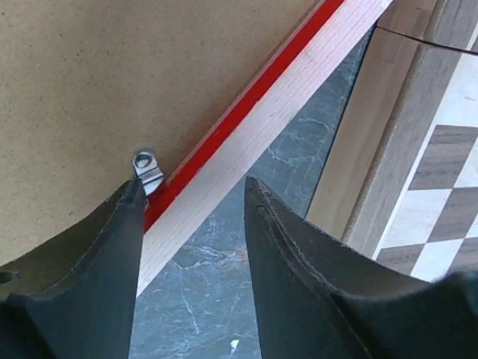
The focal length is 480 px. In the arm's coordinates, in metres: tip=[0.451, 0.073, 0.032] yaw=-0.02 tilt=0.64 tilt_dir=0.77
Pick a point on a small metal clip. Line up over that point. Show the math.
Small metal clip: at (147, 165)
Spot straight below the gripper: (187, 180)
Error right in the picture ~ -0.010 m
Error up in the picture ~ 0.004 m
Picture right, in the arm's axes = (cos(yaw), sin(yaw)) = (cos(-0.02), sin(-0.02)) = (1.000, -0.020)
Picture up, in the arm's axes = (-sin(yaw), cos(yaw)) = (0.020, 1.000)
Move = error right * picture right + error up * picture up = -0.010 * (1.000, -0.020) + 0.004 * (0.020, 1.000) = (-0.010, 0.004) m
Goal = tip + move = (0.451, 0.073) + (-0.010, 0.004) = (0.441, 0.077) m
Length of the move = sqrt((-0.010)**2 + 0.004**2) = 0.011 m
Lined up before moving (within 0.02 m)? 0.011 < 0.02, so yes
